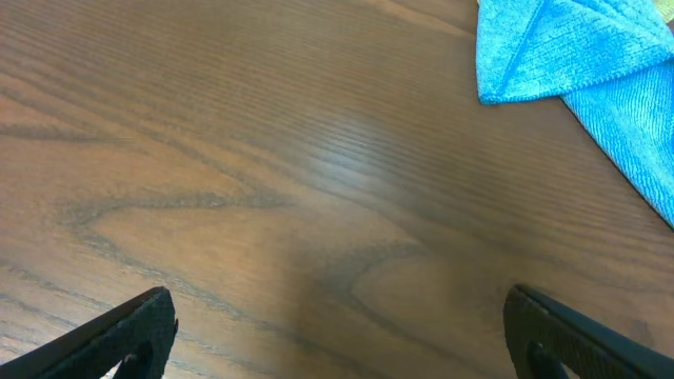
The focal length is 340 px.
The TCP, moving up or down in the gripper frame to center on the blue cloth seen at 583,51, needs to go 6.0 centimeters up.
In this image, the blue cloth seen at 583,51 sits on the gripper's right.
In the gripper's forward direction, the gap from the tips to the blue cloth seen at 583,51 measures 19.3 centimeters.
